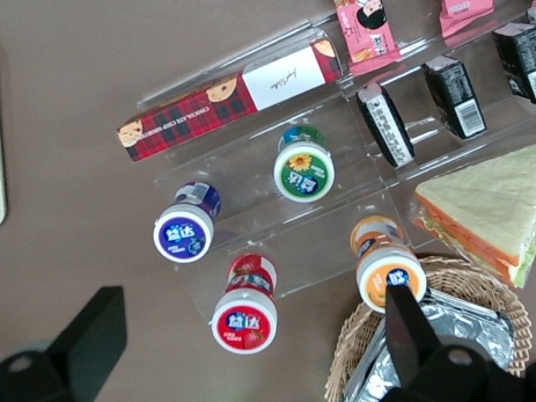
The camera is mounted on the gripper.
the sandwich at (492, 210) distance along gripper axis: 7.8 inches.
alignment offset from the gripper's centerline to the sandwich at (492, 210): Right 6.8 inches; down 1.2 inches.
